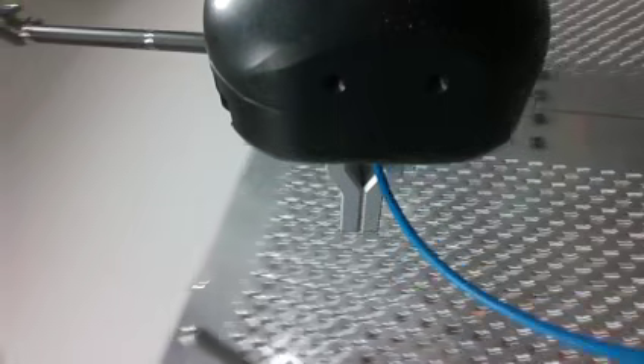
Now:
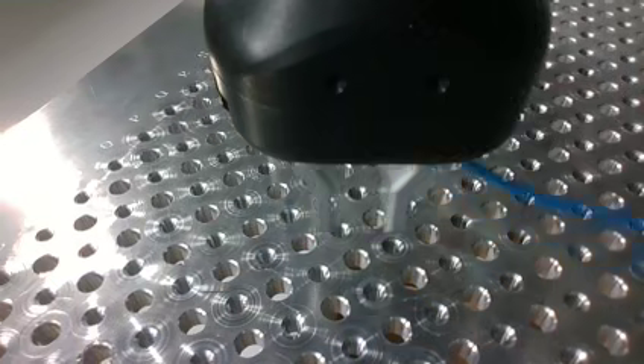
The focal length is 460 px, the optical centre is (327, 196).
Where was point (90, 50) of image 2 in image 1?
[155, 322]
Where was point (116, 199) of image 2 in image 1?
out of view
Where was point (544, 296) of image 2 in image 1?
out of view
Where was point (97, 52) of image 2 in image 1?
[160, 324]
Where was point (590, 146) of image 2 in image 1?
out of view
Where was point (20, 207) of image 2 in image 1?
out of view
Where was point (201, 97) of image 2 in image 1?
out of view
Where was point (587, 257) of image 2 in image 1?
out of view
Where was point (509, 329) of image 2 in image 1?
out of view
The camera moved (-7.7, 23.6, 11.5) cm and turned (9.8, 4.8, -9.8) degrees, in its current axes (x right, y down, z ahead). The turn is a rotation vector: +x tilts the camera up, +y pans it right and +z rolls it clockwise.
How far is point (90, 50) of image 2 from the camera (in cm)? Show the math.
Same point in image 1: (155, 322)
Lens distortion: small
With the camera's turn undone = (155, 322) rotated by (-9.8, -4.8, 9.8) degrees = (69, 379)
Disparity in y = 379 - 50 = 329 px
Pixels from centre = 379 - 196 = 183 px
Depth = (focal length · move down - pixels from centre · move ahead) / disparity = (460 · 23.6 - 183 · 11.5) / 329 = (10856 - 2104.5) / 329 = 8751.5 / 329 = 26.6 cm
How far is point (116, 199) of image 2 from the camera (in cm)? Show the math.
Same point in image 1: out of view, so can't triangulate
Estimated depth ≈ 18.2 cm
